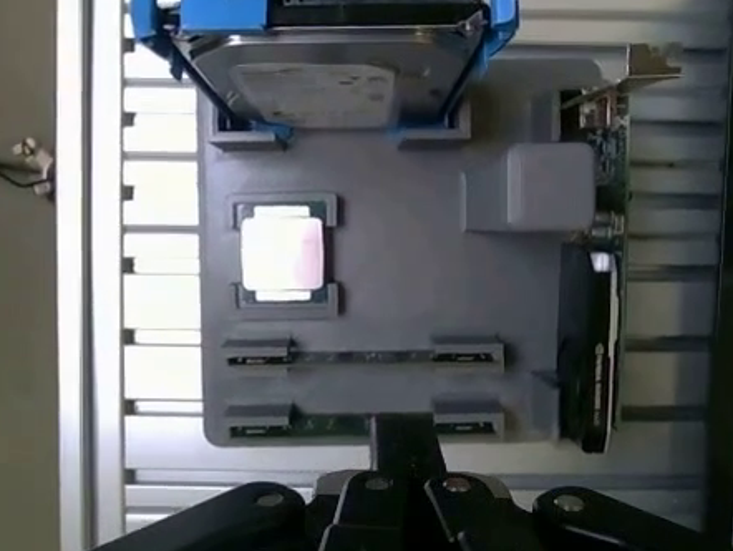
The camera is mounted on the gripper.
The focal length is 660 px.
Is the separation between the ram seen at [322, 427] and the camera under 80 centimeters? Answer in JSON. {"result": true}
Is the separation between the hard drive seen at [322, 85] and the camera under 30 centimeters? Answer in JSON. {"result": true}
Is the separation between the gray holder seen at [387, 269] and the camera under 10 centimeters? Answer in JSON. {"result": false}
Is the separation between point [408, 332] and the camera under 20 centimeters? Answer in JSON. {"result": false}
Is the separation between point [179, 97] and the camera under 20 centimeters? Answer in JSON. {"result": false}
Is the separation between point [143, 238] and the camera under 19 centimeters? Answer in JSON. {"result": false}
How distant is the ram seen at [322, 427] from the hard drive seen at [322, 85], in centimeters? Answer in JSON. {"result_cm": 17.9}
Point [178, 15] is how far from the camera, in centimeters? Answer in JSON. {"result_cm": 19.6}
